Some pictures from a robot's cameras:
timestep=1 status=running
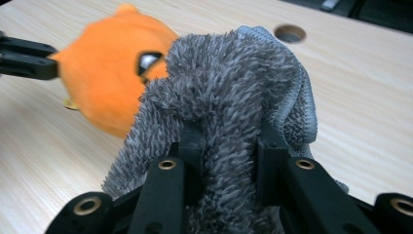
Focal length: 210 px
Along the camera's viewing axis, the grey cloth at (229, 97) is 8.5 centimetres out.
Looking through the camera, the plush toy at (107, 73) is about 17.5 centimetres away.
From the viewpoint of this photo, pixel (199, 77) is 8.9 centimetres away.
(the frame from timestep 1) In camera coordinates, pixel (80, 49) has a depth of 18.5 centimetres.
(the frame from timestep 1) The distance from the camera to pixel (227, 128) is 8.5 centimetres.
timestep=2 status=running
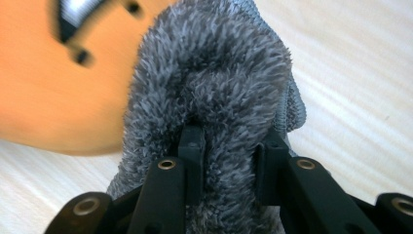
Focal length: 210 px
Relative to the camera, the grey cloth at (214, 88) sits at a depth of 7.9 centimetres.
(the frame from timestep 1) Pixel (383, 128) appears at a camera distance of 23.3 centimetres.
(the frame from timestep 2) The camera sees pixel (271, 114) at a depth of 8.0 centimetres.
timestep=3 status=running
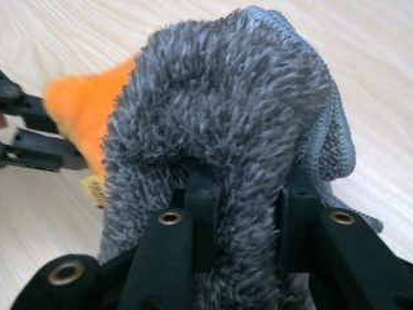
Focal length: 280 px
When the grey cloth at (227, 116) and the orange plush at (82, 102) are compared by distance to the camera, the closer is the grey cloth.
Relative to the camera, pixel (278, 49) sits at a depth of 7.6 centimetres.
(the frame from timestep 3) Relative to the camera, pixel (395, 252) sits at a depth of 19.4 centimetres.
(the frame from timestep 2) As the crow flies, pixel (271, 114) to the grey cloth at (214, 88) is 2.4 centimetres.
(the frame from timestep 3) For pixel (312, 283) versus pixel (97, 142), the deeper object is pixel (97, 142).
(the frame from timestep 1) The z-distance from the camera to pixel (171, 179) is 6.5 centimetres.
